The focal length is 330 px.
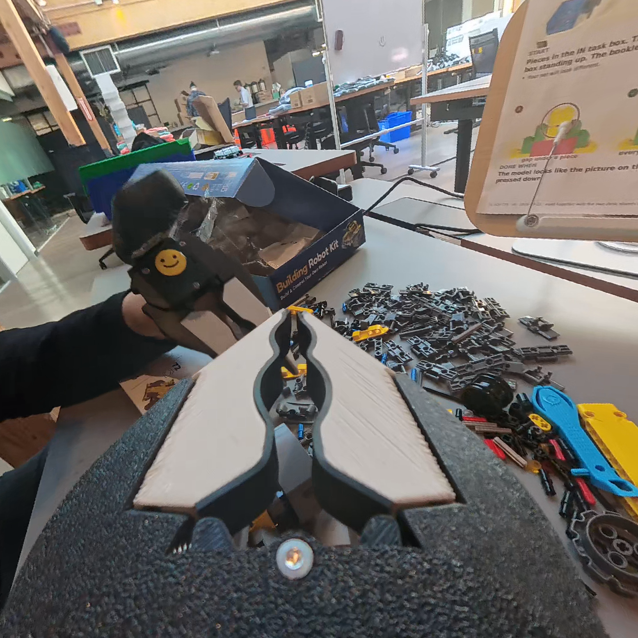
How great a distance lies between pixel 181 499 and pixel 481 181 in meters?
0.442

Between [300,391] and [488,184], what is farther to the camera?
[488,184]

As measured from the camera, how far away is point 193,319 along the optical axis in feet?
0.884

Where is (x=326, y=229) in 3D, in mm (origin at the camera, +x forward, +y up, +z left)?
(511, 129, -7)

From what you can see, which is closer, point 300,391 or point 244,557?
point 244,557

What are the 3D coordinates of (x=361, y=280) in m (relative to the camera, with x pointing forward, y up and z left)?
(0.489, 0.052, -0.056)

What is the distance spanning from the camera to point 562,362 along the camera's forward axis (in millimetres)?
297

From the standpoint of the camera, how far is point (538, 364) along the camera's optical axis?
0.299 meters

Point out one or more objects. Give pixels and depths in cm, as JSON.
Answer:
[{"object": "black wheel", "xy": [624, 554], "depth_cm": 16.8}, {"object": "open blue box", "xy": [312, 252], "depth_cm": 47.9}, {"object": "standing instruction sheet", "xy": [594, 103], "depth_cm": 34.6}]

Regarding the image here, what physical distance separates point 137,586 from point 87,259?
4500mm

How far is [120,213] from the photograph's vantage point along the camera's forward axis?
0.205 meters

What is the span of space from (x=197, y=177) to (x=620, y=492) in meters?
0.494

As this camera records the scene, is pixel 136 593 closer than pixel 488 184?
Yes

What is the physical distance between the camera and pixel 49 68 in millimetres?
4102

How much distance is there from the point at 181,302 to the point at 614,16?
0.455 metres

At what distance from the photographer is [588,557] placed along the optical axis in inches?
6.71

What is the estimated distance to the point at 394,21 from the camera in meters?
2.896

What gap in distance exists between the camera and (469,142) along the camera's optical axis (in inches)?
94.11
